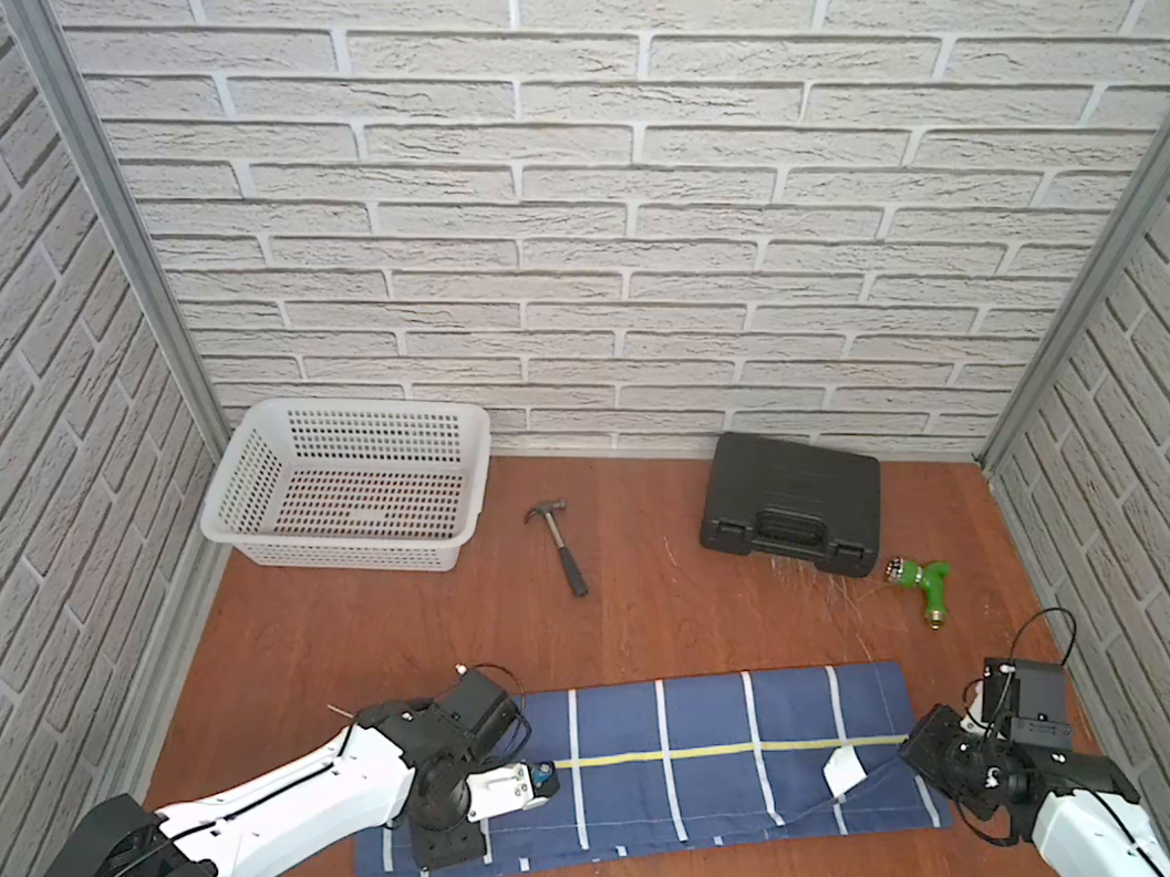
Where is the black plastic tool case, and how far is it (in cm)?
(820, 504), 110.1 cm
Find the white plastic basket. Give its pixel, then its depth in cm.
(308, 482), 119.0 cm
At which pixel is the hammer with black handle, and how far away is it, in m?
(549, 509), 1.150 m
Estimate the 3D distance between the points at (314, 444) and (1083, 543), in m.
1.076
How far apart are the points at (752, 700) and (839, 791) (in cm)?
14.4
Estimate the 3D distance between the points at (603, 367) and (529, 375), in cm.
10.9
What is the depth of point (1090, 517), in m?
1.039
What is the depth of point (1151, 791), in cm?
93.4
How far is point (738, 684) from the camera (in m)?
0.958
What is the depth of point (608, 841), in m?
0.856
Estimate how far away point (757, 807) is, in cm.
87.6
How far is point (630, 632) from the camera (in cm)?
103.9
